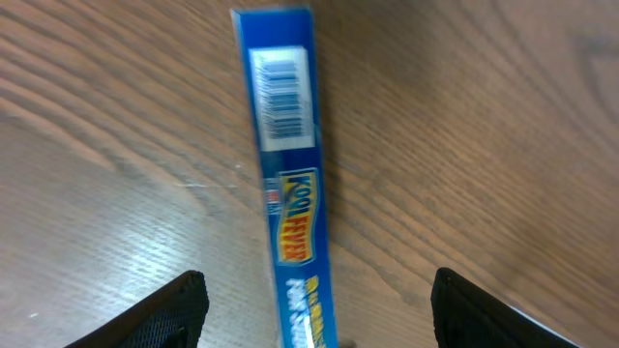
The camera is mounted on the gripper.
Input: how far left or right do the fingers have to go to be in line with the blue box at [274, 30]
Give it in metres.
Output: 0.012 m left to line up with the blue box at [274, 30].
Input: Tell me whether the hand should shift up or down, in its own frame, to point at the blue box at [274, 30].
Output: In the gripper's own frame, the vertical direction toward the blue box at [274, 30] is up.
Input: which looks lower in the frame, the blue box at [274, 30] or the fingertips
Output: The fingertips are lower in the frame.
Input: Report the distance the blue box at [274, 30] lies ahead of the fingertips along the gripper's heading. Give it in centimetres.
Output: Around 4.4 cm forward.
